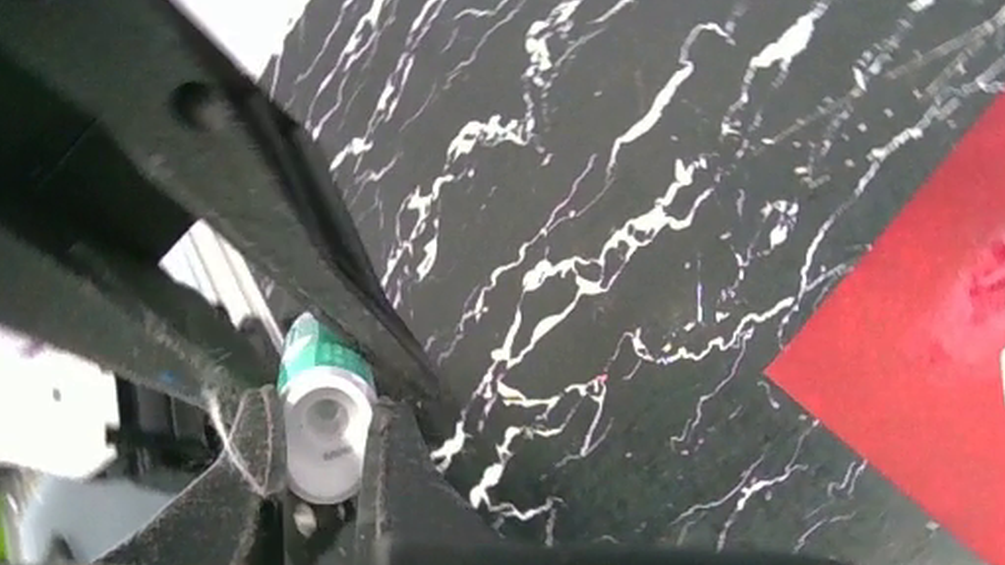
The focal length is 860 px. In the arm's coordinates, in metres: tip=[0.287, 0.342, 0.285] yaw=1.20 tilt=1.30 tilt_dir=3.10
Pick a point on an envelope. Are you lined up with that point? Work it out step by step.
Envelope: pixel (998, 361)
Where the gripper would land if lowered vertically: (892, 486)
Gap right in the image ≈ 0.041 m
Gap up in the image ≈ 0.040 m
Image right, in the arm's axes = (cos(yaw), sin(yaw)) = (cos(1.20), sin(1.20)) = (0.362, 0.932)
Image up, in the arm's axes = (-sin(yaw), cos(yaw)) = (-0.932, 0.362)
Move = gap right · image right + gap up · image up = 0.041 · (0.362, 0.932) + 0.040 · (-0.932, 0.362) = (-0.022, 0.053) m
New position = tip + move = (0.287, 0.342) + (-0.022, 0.053) = (0.265, 0.395) m
Distance to move = √((-0.022)² + 0.053²) = 0.057 m
Lined up (within 0.02 m)? 0.057 ≥ 0.02, so no
